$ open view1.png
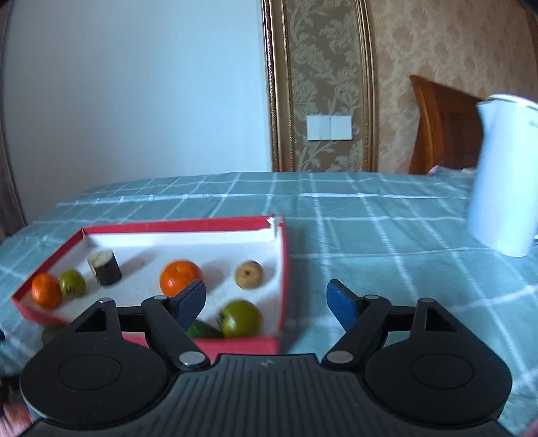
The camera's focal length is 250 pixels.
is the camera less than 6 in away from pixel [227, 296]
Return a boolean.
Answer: False
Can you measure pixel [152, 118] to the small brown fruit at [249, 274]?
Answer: 32.0 in
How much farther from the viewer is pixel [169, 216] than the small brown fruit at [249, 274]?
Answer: 7.9 in
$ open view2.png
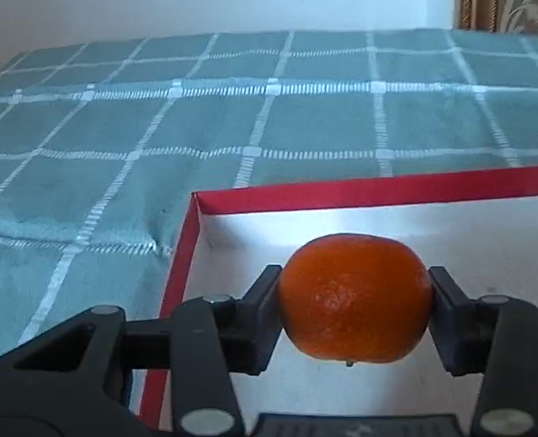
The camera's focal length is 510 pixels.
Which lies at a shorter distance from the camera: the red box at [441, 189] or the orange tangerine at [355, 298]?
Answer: The orange tangerine
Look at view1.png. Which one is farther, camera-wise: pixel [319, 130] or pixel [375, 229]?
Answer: Pixel [319, 130]
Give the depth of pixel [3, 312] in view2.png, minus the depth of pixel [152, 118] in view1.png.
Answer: -21.7 in
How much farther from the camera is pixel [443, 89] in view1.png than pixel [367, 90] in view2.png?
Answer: 15.4 in
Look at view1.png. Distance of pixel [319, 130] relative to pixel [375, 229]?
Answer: 23.0 in
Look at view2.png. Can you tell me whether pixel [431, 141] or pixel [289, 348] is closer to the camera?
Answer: Pixel [289, 348]
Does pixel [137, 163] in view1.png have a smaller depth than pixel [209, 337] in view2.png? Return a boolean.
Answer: False
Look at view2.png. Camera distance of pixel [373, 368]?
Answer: 7.8 in
